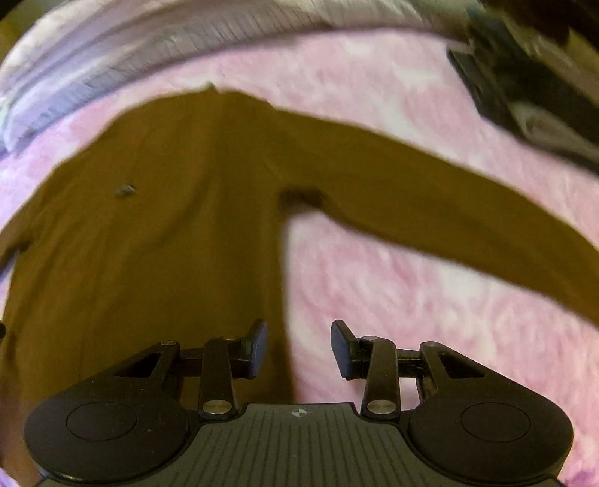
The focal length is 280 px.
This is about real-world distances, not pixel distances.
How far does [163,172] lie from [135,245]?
9.0 cm

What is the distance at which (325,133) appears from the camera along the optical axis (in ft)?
0.874

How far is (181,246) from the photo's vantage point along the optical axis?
22.6 cm

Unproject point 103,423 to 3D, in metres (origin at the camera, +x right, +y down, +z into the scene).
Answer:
(-0.043, 0.036, 0.044)

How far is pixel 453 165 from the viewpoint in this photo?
0.804ft

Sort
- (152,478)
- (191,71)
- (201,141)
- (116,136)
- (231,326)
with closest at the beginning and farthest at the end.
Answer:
(152,478)
(231,326)
(201,141)
(116,136)
(191,71)

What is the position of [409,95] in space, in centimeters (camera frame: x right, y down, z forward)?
(14.8, -21.9, 30.1)

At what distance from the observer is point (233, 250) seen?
0.722 ft

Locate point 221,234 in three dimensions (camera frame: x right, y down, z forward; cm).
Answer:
(-6.1, -2.3, 22.5)

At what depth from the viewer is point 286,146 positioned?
26.0 centimetres

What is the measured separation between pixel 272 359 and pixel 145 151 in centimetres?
28.4

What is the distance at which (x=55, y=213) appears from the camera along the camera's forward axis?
271mm

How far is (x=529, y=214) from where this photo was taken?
212 mm

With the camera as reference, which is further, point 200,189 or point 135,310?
point 200,189

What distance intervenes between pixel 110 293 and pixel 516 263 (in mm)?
364

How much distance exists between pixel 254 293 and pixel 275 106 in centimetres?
23.7

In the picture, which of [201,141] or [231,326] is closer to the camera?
[231,326]

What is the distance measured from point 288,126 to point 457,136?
0.197m

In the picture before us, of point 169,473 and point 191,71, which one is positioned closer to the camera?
point 169,473

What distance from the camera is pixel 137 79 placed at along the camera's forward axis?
0.395m

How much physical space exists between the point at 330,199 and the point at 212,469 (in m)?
0.217

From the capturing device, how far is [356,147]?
0.257 meters

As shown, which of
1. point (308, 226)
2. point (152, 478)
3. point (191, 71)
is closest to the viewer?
point (152, 478)
